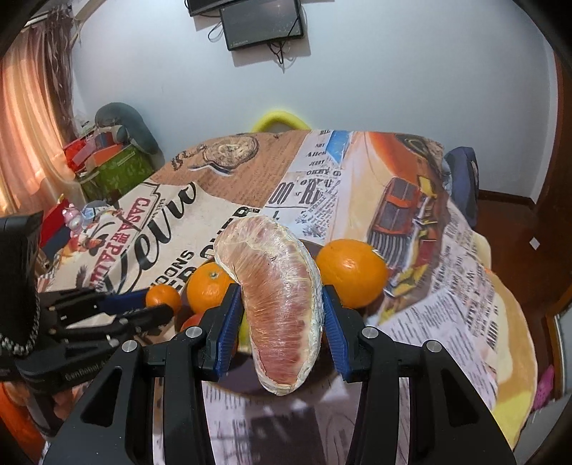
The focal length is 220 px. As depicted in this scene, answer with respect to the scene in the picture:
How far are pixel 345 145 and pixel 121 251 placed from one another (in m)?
0.470

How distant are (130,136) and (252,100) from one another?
88.0 cm

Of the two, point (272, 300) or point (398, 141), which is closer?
point (272, 300)

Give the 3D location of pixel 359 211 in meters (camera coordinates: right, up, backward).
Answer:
(0.112, 0.036, -0.294)

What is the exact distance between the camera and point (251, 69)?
92.3cm

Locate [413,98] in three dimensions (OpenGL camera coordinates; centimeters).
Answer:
(71.1, 73.2, -83.9)

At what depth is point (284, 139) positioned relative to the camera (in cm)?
49.3

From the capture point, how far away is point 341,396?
14.3 centimetres

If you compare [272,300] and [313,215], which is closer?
[272,300]

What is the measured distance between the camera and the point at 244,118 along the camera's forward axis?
113.3 centimetres

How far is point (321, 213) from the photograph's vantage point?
0.316m

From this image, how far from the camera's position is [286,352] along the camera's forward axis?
0.311 ft

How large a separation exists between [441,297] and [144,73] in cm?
172.9

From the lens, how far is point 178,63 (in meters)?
0.909

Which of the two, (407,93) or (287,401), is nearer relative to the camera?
(287,401)

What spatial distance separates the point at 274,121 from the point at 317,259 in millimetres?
1120

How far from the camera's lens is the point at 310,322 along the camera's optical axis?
0.324ft

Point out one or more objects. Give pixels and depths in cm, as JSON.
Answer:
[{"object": "wrapped pink pomelo wedge", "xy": [282, 304], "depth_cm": 10.3}]
